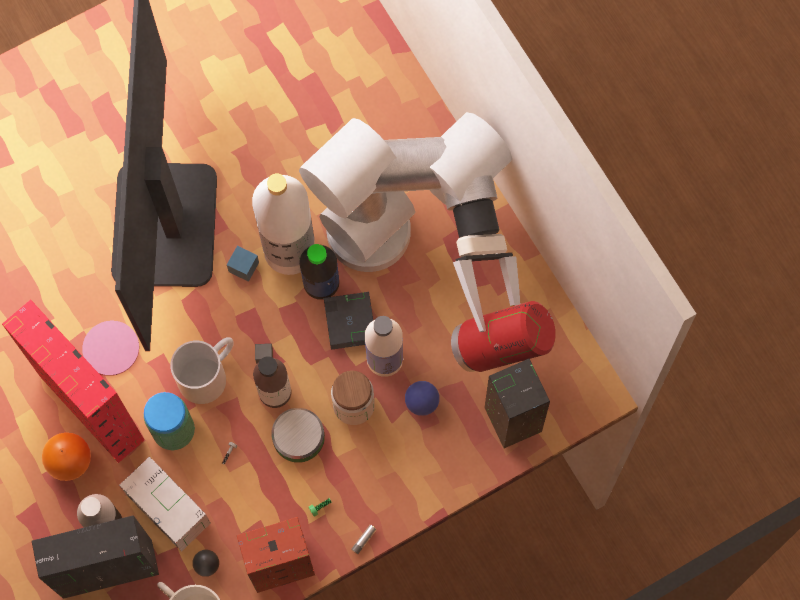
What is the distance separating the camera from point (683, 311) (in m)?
2.56

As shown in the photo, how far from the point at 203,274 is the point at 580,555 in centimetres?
111.8

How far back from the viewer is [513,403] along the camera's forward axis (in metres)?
2.85

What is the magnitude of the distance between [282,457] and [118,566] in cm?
34.2

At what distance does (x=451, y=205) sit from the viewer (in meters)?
2.95

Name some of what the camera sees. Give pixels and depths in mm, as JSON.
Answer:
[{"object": "battery", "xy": [363, 539], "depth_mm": 2972}, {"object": "box", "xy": [74, 380], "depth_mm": 2761}]

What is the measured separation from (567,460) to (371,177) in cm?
113.6

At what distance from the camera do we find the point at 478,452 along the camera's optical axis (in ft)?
9.94

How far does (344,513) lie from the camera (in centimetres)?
299.9

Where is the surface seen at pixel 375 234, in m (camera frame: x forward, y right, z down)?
(3.016, -0.040, -0.106)

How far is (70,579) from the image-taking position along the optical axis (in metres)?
2.83

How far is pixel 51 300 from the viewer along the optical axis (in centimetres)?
311.4

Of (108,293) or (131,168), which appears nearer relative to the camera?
(131,168)

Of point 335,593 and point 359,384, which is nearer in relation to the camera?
point 359,384

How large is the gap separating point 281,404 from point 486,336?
37.0 cm

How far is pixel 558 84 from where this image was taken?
13.466 ft

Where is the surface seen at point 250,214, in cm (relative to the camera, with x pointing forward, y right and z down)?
(315.8, -25.4, -14.5)

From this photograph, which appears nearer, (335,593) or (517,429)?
(517,429)
